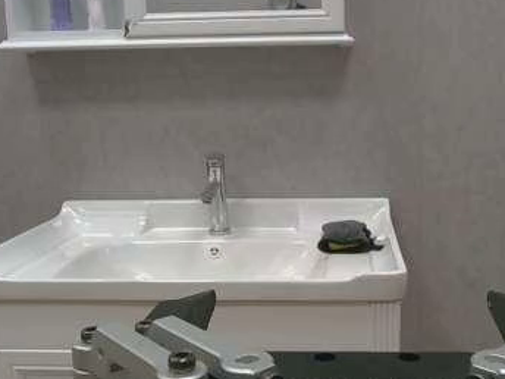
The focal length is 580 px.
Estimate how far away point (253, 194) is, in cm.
140.2
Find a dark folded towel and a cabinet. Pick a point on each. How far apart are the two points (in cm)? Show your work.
Dark folded towel: pixel (350, 237), depth ≈ 119.0 cm
Cabinet: pixel (60, 40), depth ≈ 124.9 cm
Gap across the image ≈ 75.7 cm
Depth gap = 124.9 − 119.0 = 5.9 cm
Straight-line distance = √(gap across the image² + depth gap²) = √(75.7² + 5.9²) = 75.9 cm
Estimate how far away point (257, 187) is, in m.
1.399
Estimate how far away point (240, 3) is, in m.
1.251
